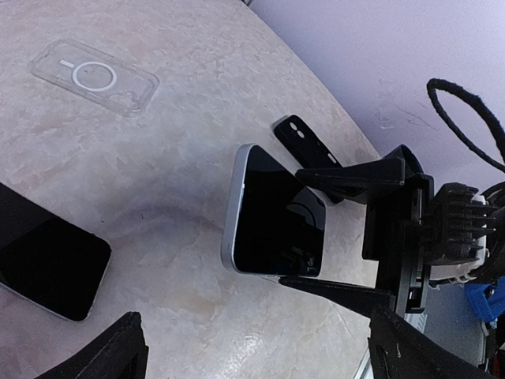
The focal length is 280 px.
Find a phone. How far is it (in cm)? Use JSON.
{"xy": [268, 205], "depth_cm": 16.0}
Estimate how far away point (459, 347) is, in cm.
45.8
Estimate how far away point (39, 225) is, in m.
0.171
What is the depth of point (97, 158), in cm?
23.4
